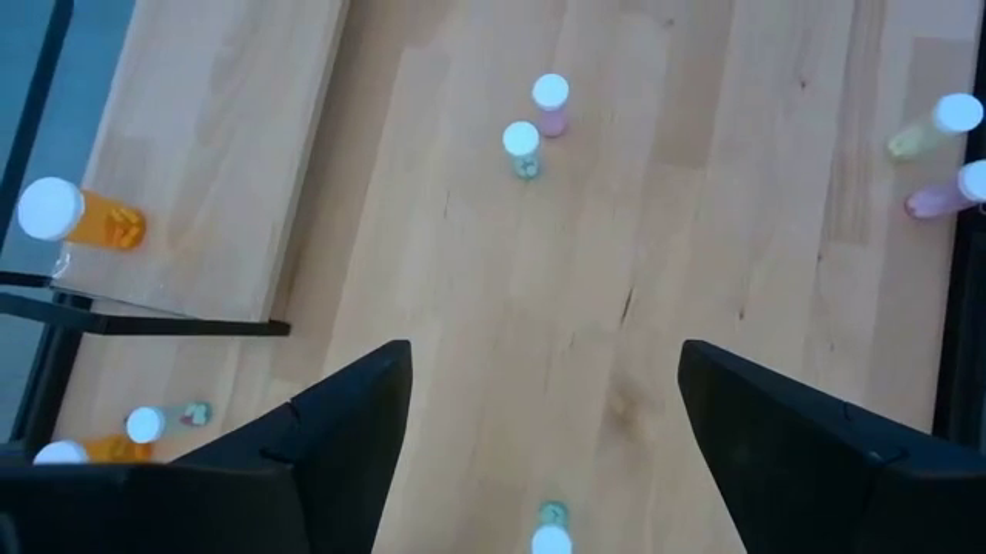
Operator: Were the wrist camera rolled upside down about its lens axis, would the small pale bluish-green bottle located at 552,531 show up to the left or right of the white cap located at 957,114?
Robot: right
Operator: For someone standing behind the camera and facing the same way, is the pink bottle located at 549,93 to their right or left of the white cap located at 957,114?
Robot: left
